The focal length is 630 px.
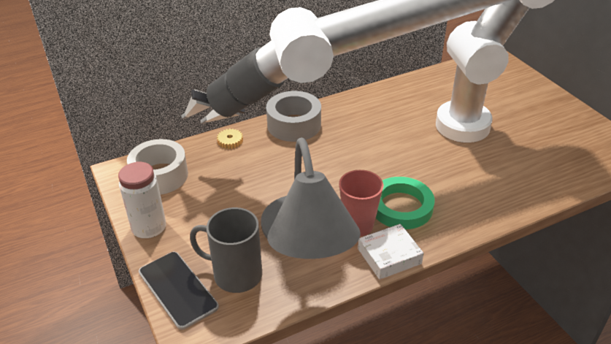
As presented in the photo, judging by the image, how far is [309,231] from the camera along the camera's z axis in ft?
2.760

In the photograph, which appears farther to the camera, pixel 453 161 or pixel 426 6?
pixel 453 161

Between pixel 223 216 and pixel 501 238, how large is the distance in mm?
476

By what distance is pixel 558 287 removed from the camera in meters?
1.647

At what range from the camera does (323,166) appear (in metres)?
1.227

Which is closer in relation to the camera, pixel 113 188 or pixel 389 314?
pixel 113 188

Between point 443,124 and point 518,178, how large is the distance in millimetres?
184

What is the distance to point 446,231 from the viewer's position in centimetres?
109.2

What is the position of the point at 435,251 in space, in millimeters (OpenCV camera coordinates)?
(217, 133, 1056)

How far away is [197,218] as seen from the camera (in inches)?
44.10

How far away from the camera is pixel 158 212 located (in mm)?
1060

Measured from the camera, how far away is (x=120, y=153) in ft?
5.006

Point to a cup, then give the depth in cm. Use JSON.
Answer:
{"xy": [361, 188], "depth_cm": 108.6}

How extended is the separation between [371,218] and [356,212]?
3.4cm

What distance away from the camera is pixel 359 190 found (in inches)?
42.82

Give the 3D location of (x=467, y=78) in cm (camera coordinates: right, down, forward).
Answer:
(30.9, -17.8, 120.8)

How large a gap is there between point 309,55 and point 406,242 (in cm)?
34.1

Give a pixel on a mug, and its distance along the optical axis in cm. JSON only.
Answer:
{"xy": [236, 258], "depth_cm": 94.1}

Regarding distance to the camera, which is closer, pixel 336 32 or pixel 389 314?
pixel 336 32

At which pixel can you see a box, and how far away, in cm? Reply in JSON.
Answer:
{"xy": [390, 251], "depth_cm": 102.1}
